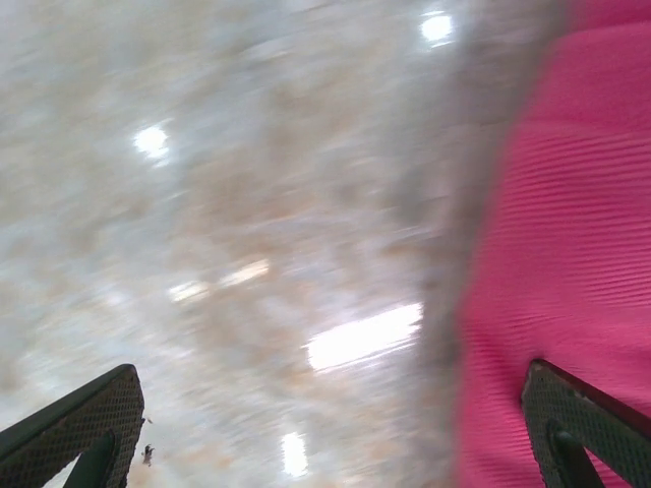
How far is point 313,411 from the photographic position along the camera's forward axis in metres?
0.145

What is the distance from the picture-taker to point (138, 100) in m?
0.102

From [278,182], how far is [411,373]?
0.082 m

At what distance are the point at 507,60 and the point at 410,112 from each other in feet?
0.091

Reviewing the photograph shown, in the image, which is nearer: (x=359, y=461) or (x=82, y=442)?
(x=82, y=442)

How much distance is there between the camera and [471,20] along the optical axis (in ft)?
0.325

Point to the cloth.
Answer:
[570, 254]

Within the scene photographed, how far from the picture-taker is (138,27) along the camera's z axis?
0.096m

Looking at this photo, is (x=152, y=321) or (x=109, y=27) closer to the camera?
(x=109, y=27)

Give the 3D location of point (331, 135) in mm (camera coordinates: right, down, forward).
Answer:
(2, -30, 108)

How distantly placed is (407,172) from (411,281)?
1.37 inches

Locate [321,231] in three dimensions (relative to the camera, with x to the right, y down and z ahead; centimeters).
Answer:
(-0.1, -0.5, 11.9)

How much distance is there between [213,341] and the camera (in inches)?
5.17

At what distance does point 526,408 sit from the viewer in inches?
3.64

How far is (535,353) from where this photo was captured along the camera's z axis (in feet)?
0.399

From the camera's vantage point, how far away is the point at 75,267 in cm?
11.9

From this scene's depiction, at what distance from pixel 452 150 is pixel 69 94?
102 mm
